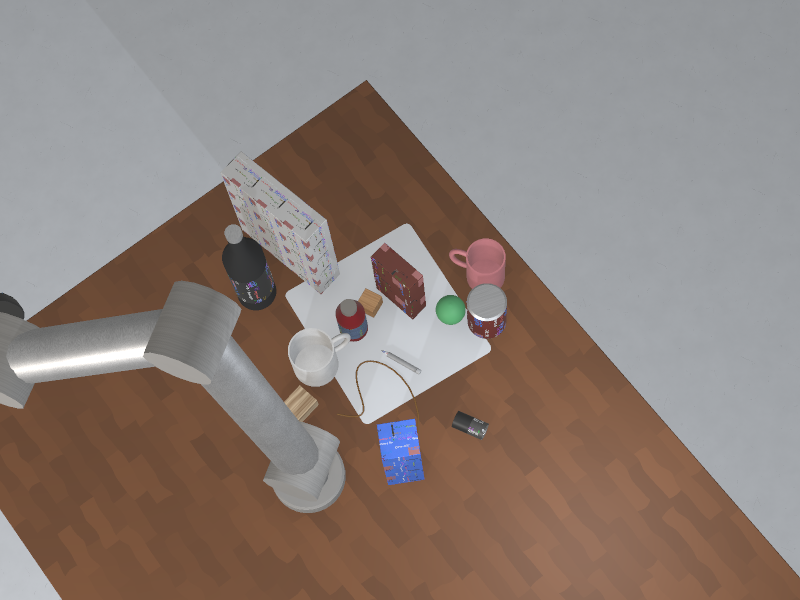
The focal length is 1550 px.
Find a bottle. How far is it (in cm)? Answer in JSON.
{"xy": [248, 270], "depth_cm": 280.0}
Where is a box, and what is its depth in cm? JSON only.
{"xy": [398, 281], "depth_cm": 281.2}
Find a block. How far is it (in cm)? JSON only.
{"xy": [370, 302], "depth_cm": 293.6}
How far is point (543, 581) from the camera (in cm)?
277.7
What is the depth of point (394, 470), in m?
2.754
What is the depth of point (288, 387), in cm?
292.6
